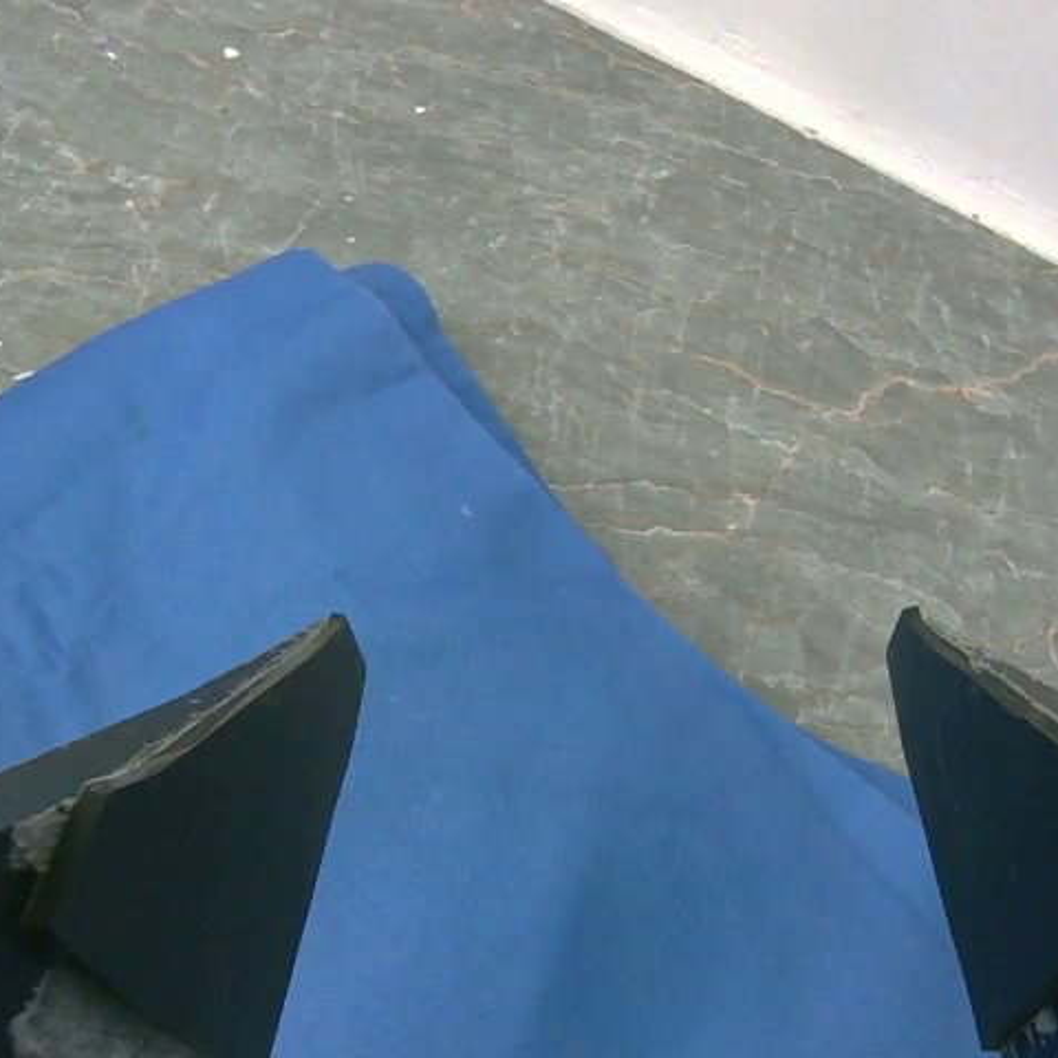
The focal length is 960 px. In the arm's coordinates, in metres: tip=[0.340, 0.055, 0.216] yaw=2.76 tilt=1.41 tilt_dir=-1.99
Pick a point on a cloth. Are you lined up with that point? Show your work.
Cloth: at (627, 880)
Spot straight below the gripper: (524, 824)
Error right in the image ≈ 0.029 m
Error up in the image ≈ -0.014 m
Image right, in the arm's axes = (cos(yaw), sin(yaw)) = (cos(2.76), sin(2.76)) = (-0.928, 0.372)
Image up, in the arm's axes = (-sin(yaw), cos(yaw)) = (-0.372, -0.928)
Move = error right × image right + error up × image up = 0.029 × (-0.928, 0.372) + (-0.014) × (-0.372, -0.928) = (-0.022, 0.024) m
New position = tip + move = (0.340, 0.055) + (-0.022, 0.024) = (0.318, 0.079) m
Distance to move = √((-0.022)² + 0.024²) = 0.033 m
Lined up (within 0.02 m)? 0.033 ≥ 0.02, so no
